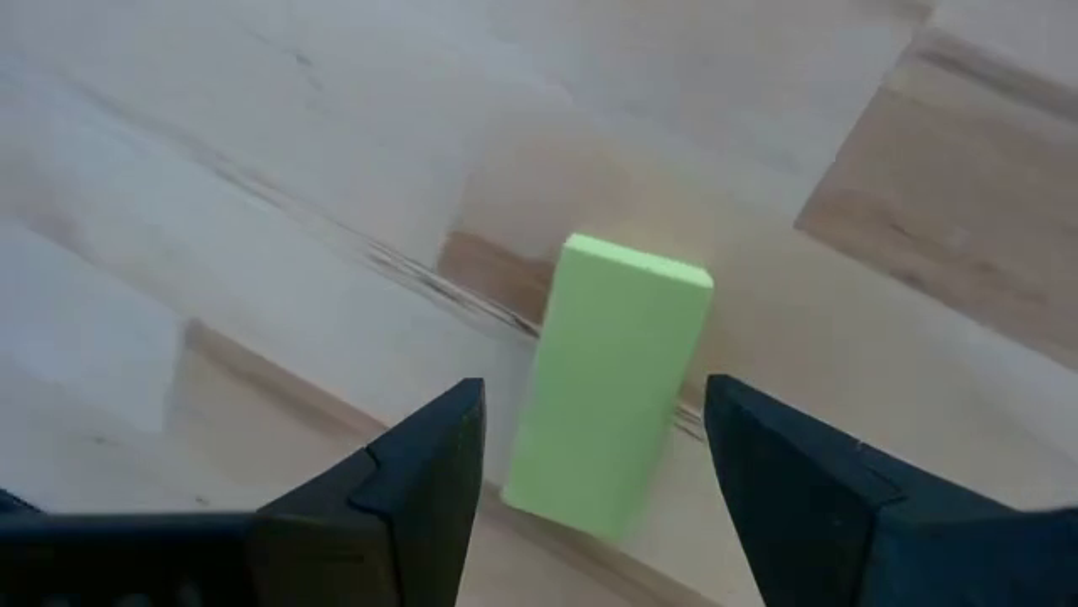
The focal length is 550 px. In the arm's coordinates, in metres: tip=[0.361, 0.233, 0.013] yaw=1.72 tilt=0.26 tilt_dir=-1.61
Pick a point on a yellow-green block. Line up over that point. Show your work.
Yellow-green block: at (630, 295)
Where the gripper would land: (603, 394)
Error right in the image ~ 0.004 m
Error up in the image ~ 0.021 m
Image right, in the arm's axes = (cos(yaw), sin(yaw)) = (cos(1.72), sin(1.72)) = (-0.149, 0.989)
Image up, in the arm's axes = (-sin(yaw), cos(yaw)) = (-0.989, -0.149)
Move = error right * image right + error up * image up = 0.004 * (-0.149, 0.989) + 0.021 * (-0.989, -0.149) = (-0.021, 0.001) m
New position = tip + move = (0.361, 0.233) + (-0.021, 0.001) = (0.340, 0.234) m
Length of the move = sqrt((-0.021)**2 + 0.001**2) = 0.021 m
Lined up to begin with (within 0.02 m)? 0.021 >= 0.02, so no
